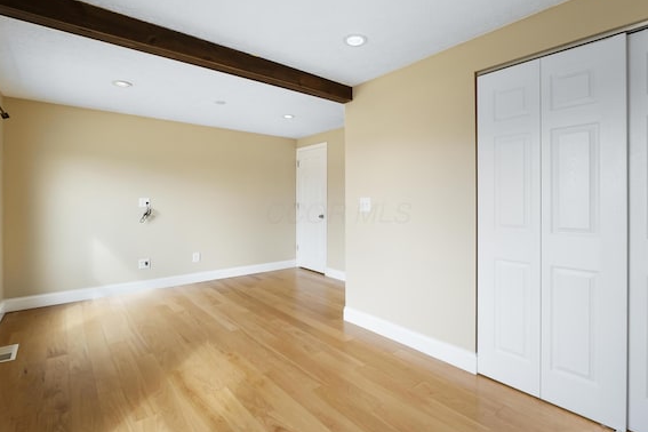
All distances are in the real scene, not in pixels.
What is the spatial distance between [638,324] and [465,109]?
1.62 metres

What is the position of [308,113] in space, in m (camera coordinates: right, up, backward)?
(-0.20, 1.33, -4.11)

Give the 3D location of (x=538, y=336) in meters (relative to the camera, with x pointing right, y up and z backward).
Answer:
(1.35, -0.76, -1.93)

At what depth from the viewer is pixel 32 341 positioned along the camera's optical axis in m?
2.90

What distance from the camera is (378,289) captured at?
2.95m

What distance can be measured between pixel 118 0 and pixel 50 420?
2422 millimetres

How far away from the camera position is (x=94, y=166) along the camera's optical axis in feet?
13.4

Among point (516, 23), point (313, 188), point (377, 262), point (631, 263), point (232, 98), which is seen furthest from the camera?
point (313, 188)

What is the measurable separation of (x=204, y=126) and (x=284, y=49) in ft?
9.38

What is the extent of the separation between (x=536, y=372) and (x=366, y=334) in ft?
4.52

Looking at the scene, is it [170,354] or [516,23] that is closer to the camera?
[516,23]

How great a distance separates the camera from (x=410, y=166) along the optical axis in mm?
2632

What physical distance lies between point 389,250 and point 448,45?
5.63 ft

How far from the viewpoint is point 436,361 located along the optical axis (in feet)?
7.90

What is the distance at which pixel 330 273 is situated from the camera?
16.9ft

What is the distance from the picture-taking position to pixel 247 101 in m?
3.63

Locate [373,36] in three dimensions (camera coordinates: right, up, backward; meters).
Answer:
(0.35, 1.26, -2.18)

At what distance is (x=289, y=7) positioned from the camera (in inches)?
74.2

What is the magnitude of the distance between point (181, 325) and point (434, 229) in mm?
2604

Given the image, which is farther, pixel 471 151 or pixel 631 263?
pixel 471 151

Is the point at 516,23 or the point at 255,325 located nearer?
the point at 516,23

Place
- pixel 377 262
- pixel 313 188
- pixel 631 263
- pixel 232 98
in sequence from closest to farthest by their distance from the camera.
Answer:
pixel 631 263 → pixel 377 262 → pixel 232 98 → pixel 313 188

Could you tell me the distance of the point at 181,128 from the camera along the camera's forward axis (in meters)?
4.66
